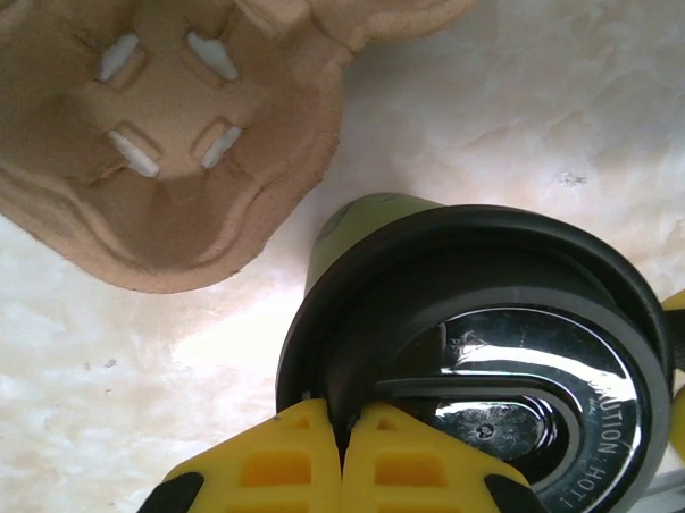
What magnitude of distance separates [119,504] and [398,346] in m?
0.219

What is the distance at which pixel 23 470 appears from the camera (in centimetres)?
20.7

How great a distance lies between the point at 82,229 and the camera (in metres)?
0.138

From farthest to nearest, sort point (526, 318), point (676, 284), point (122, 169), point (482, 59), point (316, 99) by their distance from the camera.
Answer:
1. point (676, 284)
2. point (482, 59)
3. point (122, 169)
4. point (316, 99)
5. point (526, 318)

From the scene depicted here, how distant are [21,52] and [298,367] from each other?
0.125m

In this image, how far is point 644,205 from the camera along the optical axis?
0.744 feet

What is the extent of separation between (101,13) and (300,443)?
0.479 feet

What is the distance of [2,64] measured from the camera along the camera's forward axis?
13.0cm

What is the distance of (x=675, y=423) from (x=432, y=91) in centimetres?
14.6

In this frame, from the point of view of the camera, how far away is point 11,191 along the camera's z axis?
0.130 metres

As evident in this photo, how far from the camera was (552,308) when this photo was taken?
82mm

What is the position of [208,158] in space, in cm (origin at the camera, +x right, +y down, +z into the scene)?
(-5.4, -3.9, 17.9)

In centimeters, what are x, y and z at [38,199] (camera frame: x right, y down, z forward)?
(-9.1, -1.7, 13.3)

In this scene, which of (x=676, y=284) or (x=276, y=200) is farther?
(x=676, y=284)

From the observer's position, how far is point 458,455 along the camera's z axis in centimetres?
6.9

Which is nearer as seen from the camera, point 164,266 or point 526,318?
point 526,318

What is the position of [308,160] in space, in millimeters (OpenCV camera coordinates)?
(-11, -31, 144)

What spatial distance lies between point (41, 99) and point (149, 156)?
0.038m

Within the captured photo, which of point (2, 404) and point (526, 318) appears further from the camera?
point (2, 404)

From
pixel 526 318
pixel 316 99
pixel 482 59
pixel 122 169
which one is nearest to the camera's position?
pixel 526 318

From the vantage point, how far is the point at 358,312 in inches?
3.41

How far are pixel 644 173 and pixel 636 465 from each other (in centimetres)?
17.6

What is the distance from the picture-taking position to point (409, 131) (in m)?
0.193
